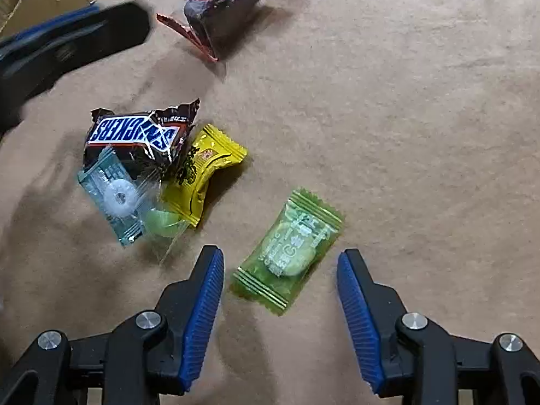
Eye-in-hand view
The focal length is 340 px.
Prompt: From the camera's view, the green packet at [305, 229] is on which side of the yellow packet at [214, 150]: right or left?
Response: Right.

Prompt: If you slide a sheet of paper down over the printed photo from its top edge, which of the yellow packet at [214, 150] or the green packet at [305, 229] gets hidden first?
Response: The yellow packet.

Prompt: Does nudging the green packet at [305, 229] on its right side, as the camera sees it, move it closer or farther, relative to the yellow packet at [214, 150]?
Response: Closer.

